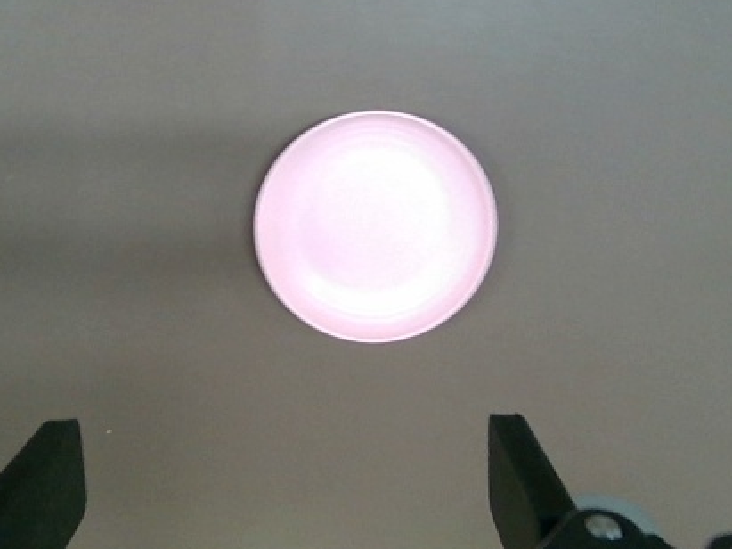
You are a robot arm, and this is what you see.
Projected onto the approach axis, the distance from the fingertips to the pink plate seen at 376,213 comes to 41.8cm.
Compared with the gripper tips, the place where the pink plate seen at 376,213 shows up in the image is higher.
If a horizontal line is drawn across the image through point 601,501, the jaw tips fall above it.
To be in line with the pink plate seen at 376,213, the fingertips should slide 5.2cm right.
